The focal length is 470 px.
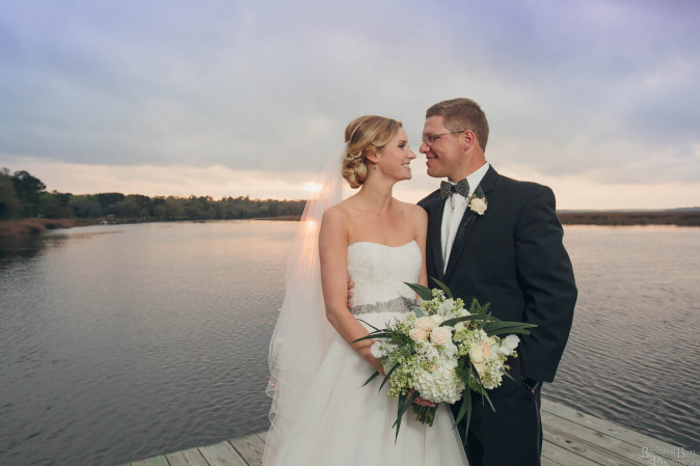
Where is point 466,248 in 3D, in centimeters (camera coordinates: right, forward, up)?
(76, 306, -10)

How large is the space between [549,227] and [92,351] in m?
14.4

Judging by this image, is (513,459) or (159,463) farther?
(159,463)

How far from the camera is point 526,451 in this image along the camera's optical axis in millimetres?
2866

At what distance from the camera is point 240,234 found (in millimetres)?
69847

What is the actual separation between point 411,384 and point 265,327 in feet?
44.9

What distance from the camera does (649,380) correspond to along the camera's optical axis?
10.7 metres

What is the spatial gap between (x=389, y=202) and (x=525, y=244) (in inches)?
42.6

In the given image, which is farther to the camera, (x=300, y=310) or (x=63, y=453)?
(x=63, y=453)

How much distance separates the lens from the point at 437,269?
126 inches

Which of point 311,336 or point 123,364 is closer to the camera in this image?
point 311,336

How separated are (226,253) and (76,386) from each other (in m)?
28.2

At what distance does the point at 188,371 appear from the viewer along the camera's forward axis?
1181cm

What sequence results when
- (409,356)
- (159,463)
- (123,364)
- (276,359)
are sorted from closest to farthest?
1. (409,356)
2. (276,359)
3. (159,463)
4. (123,364)

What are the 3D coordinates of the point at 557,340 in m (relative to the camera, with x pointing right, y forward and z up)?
(1.24, 2.81, -0.65)

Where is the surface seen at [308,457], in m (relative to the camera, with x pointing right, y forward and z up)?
(-0.27, 3.12, -1.48)

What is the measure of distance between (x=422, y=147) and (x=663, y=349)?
13.2 metres

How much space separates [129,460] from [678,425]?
980cm

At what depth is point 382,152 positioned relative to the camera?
132 inches

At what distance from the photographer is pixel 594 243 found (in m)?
48.3

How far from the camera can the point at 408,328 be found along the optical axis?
99.6 inches

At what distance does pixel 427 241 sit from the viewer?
11.2ft

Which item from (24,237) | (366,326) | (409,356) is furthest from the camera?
(24,237)
